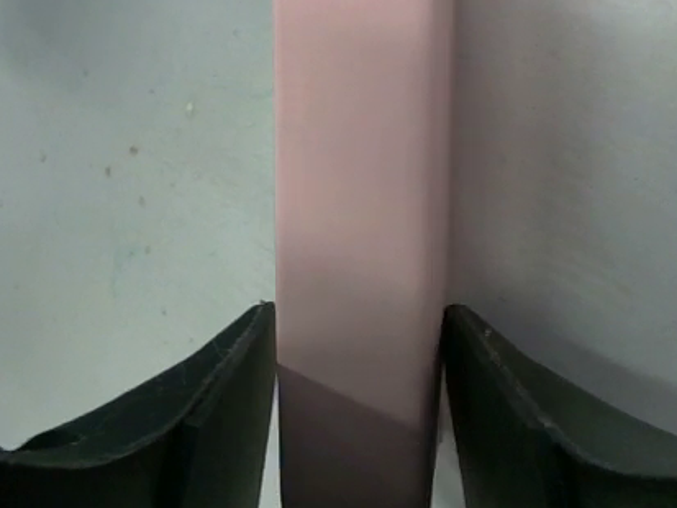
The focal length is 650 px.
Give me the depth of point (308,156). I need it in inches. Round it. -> 5 in
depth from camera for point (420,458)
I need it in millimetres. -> 133 mm
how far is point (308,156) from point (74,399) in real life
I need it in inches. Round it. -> 7 in
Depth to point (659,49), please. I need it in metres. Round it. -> 0.12 m
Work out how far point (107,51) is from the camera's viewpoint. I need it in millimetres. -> 207 mm
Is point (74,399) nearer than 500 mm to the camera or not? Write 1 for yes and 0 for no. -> 1
